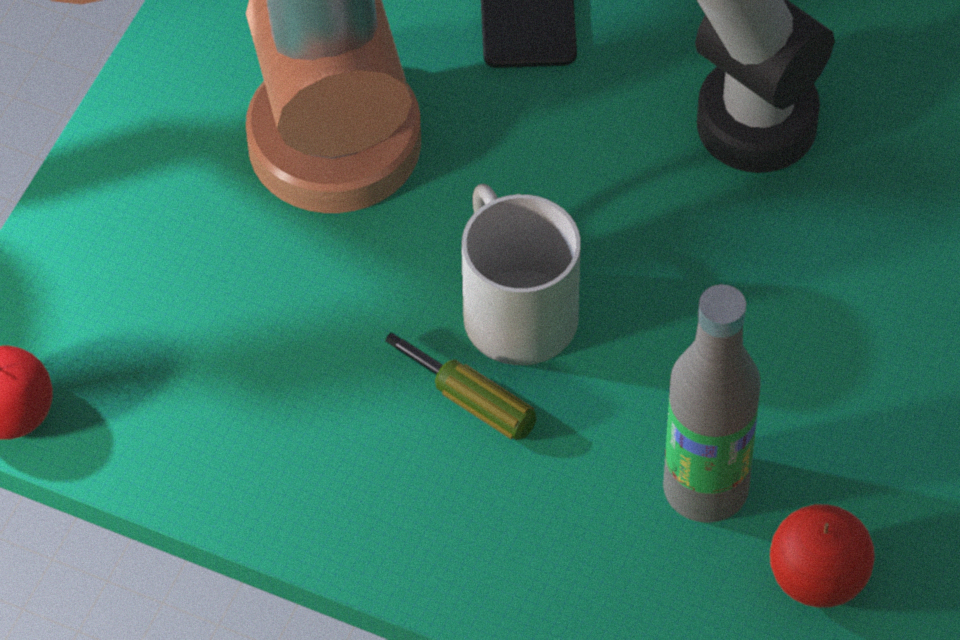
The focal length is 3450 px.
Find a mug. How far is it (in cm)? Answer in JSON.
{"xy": [520, 277], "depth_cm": 251.4}
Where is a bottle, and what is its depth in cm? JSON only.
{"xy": [712, 413], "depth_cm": 228.6}
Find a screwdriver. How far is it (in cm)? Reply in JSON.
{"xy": [474, 392], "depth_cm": 243.5}
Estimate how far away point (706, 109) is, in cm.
255.7
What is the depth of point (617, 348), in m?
2.48
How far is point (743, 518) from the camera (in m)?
2.41
